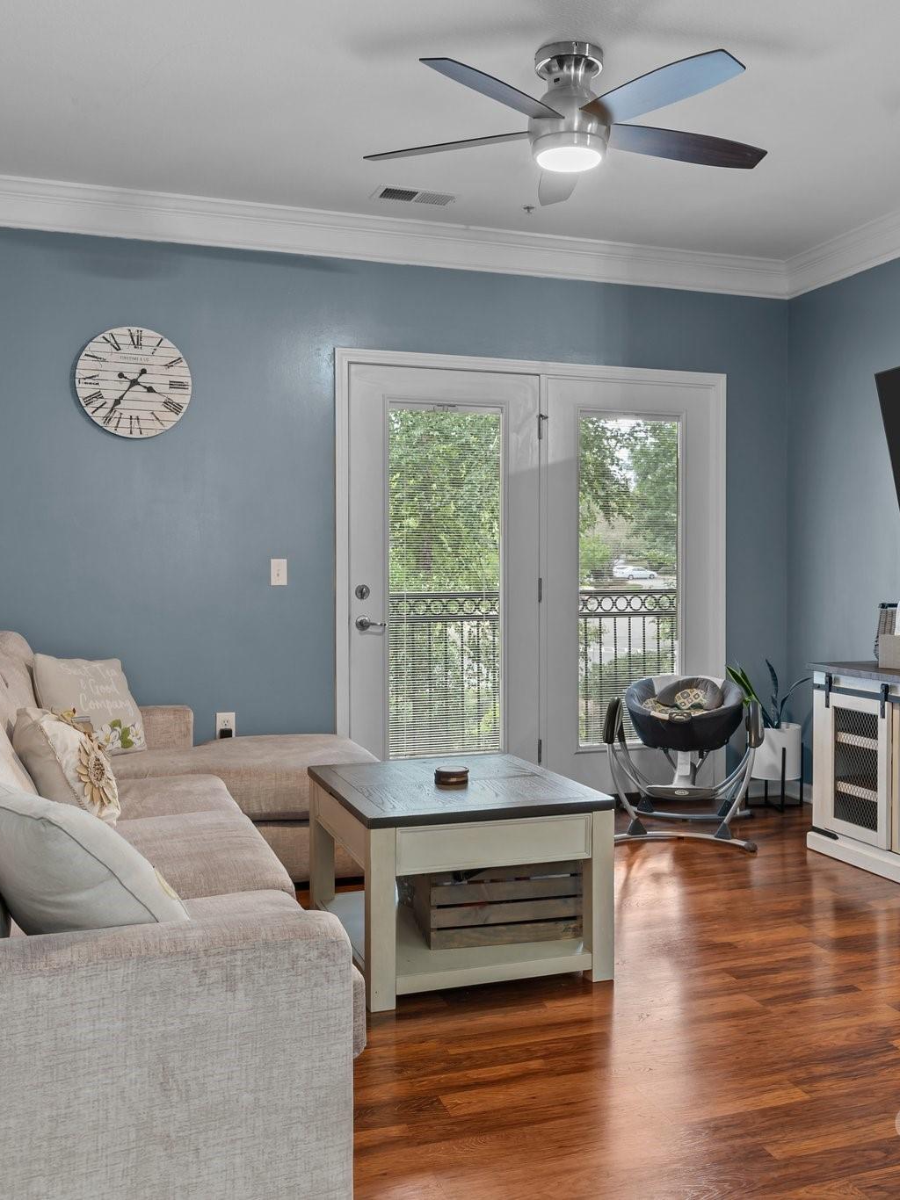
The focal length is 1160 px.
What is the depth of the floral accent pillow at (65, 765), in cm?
292.2
